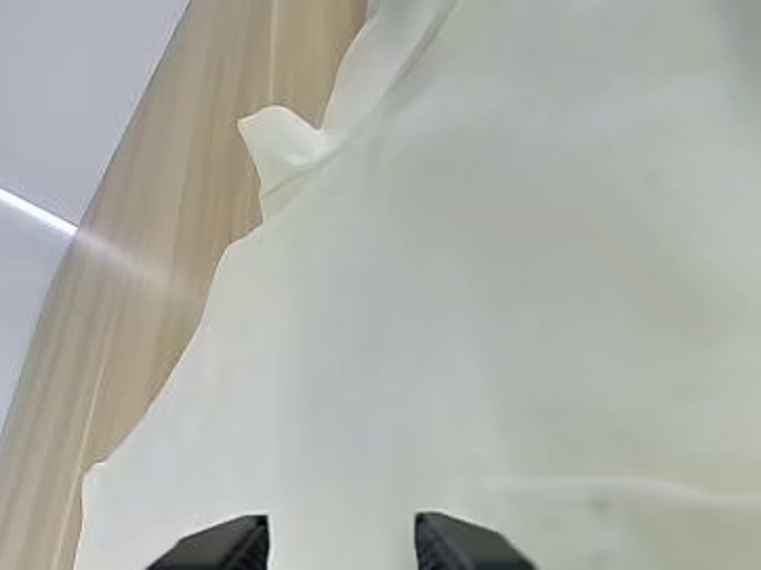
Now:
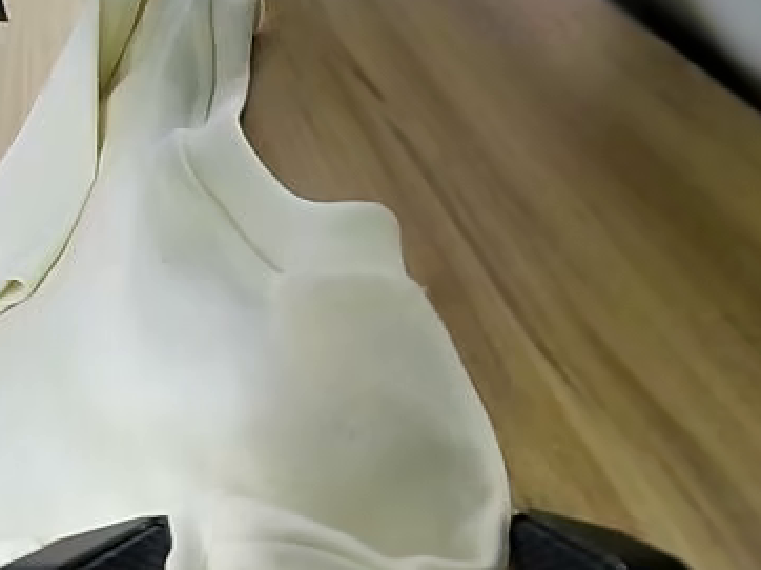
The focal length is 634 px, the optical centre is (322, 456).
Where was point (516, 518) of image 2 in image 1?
on the gripper
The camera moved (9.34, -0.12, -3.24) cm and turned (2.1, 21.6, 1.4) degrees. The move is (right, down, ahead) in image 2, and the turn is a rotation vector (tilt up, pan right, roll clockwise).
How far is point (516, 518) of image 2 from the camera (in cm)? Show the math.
Same point in image 1: it moves with the camera, so can't triangulate
Depth by eye ≈ 9.3 cm
